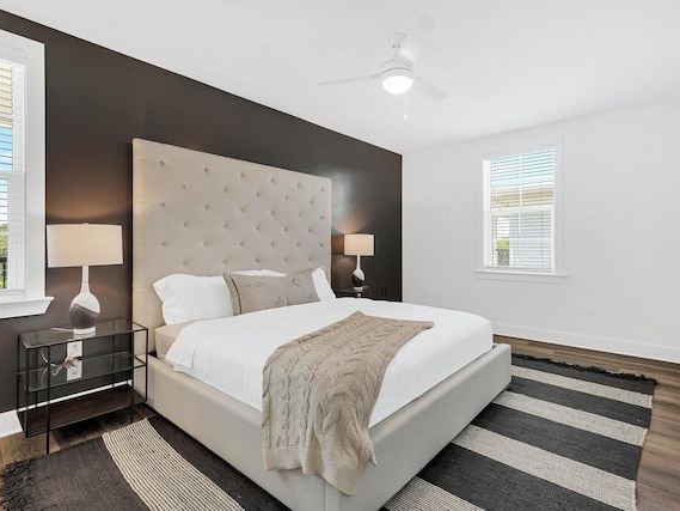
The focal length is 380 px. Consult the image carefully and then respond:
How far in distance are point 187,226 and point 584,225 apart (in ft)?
13.3

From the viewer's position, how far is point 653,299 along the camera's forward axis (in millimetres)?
3639

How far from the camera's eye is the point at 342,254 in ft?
15.5

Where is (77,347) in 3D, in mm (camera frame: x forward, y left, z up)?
(2534, 1713, -601)

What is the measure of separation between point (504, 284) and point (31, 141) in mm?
4709

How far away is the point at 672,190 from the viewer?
3.49 metres

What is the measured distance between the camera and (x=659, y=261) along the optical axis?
11.8 ft

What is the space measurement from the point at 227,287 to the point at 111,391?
1.05 metres

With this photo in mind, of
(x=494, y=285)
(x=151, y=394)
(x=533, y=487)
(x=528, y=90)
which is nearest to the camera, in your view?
(x=533, y=487)

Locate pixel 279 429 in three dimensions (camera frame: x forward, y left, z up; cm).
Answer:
(162, 26, -74)

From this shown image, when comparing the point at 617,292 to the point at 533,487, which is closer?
the point at 533,487

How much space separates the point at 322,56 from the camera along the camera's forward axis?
2795mm

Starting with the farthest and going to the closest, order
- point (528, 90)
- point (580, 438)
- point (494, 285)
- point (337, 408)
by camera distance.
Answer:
point (494, 285) → point (528, 90) → point (580, 438) → point (337, 408)

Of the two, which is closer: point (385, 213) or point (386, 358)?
point (386, 358)

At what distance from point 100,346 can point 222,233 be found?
1.22 m

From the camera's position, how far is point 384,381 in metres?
1.68

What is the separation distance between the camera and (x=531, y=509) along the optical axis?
1606 millimetres

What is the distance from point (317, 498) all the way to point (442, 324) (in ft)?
4.49

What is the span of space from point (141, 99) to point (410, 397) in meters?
2.88

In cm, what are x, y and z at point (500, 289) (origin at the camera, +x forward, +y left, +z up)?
(470, -204, -42)

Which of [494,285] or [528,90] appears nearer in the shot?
[528,90]

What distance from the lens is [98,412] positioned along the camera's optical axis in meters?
2.40

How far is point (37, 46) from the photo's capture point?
2.48 m
